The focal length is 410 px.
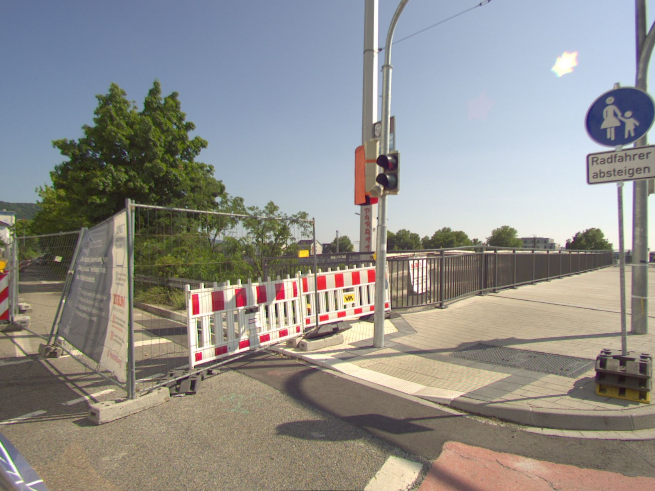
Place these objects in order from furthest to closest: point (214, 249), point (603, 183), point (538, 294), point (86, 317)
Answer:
point (214, 249)
point (538, 294)
point (86, 317)
point (603, 183)

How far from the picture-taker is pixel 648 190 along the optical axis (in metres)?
6.72

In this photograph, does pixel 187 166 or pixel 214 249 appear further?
pixel 187 166

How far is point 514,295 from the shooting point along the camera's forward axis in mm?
11599

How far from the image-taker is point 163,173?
19.5 m

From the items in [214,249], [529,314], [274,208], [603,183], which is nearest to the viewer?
[603,183]

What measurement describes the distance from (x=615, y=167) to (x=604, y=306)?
6989mm

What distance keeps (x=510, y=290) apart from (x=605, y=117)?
9.62 meters

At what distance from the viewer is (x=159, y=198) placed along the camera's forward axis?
2423 cm

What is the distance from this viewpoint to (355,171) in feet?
21.4

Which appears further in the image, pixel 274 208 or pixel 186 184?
pixel 186 184

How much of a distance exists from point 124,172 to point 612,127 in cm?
2033

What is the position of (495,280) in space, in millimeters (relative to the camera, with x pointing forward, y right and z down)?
(11785, 4843, 982)

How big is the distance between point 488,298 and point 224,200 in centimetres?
1550

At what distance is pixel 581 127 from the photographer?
13.9 ft

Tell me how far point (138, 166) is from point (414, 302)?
63.2 feet

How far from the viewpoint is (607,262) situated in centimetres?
3154

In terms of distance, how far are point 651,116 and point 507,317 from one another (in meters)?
4.99

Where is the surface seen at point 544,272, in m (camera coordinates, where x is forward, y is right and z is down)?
(16.10, 8.51, 1.03)

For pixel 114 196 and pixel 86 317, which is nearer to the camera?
pixel 86 317

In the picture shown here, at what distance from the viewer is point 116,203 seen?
67.1ft

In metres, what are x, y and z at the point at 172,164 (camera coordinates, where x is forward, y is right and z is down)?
(21.19, -8.06, -4.10)

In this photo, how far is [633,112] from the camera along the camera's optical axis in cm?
411
